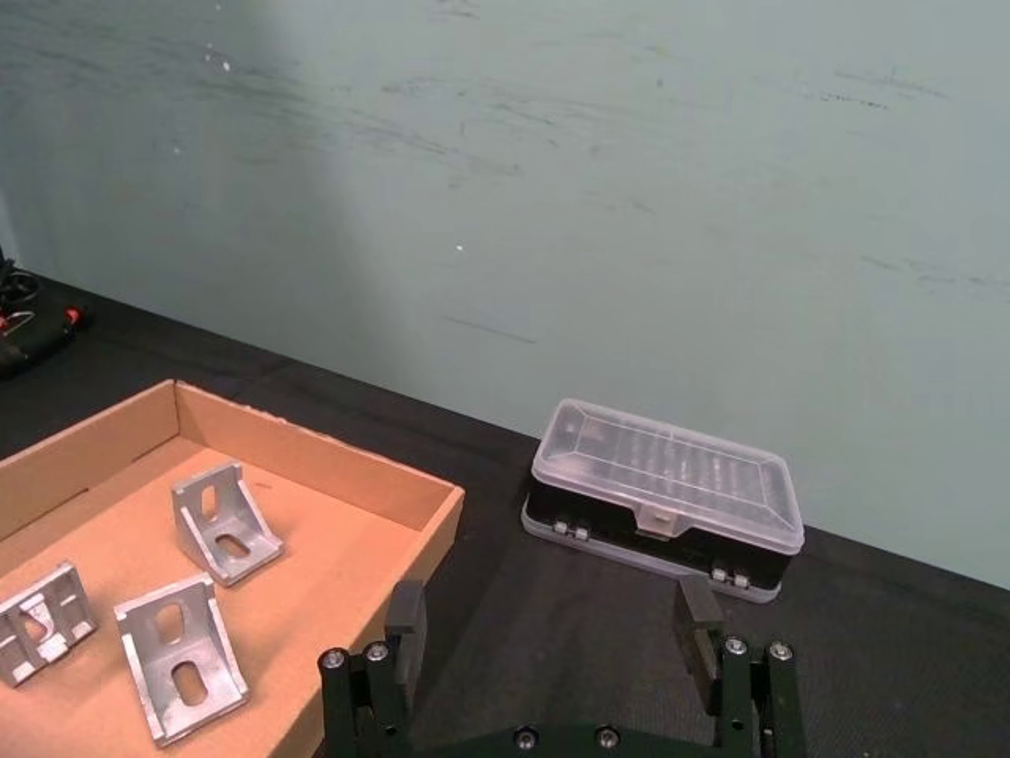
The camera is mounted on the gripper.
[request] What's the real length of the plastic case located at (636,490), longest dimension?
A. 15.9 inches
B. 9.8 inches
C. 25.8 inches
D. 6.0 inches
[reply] D. 6.0 inches
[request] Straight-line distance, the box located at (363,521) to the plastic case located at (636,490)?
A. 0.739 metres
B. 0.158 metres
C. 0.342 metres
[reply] B. 0.158 metres
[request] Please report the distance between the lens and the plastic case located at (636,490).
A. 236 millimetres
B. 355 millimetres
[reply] B. 355 millimetres
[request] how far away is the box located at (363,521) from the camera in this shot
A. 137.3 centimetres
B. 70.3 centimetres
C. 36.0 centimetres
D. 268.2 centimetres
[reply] C. 36.0 centimetres
